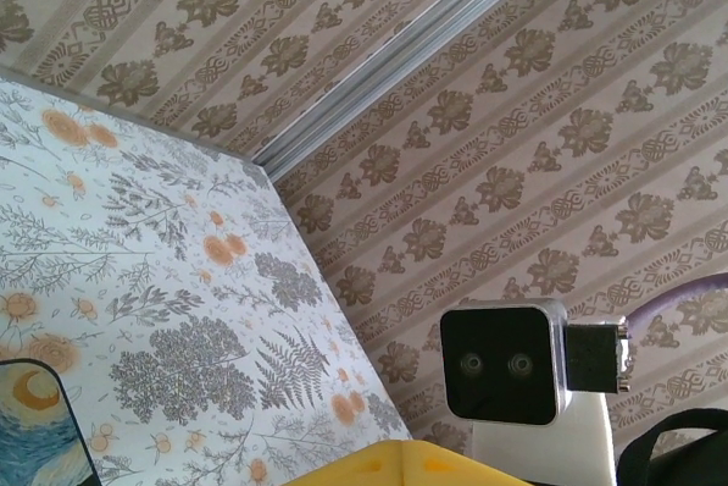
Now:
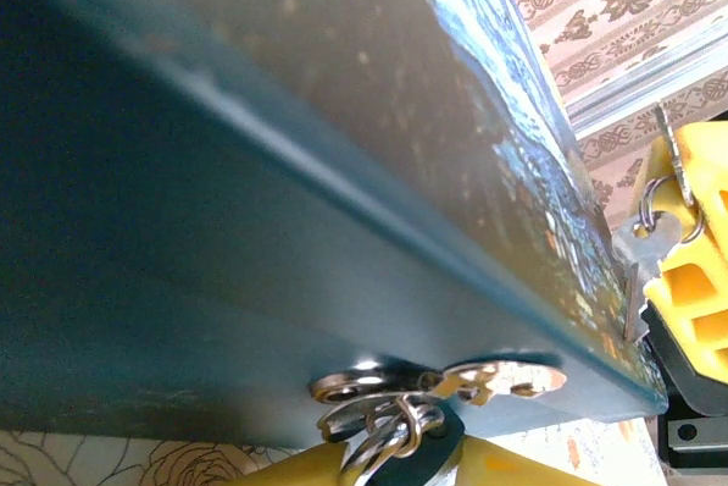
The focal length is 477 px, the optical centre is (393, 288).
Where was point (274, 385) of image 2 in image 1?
out of view
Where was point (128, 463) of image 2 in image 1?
out of view
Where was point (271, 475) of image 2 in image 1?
on the gripper
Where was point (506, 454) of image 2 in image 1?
on the gripper
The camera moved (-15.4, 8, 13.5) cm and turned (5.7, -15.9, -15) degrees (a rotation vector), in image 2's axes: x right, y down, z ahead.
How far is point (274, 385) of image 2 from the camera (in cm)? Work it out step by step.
Match in image 1: out of view, so can't triangulate
Depth by eye ≈ 6.5 cm
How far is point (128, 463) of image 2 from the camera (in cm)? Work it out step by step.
Match in image 1: out of view, so can't triangulate
Depth by eye ≈ 8.1 cm
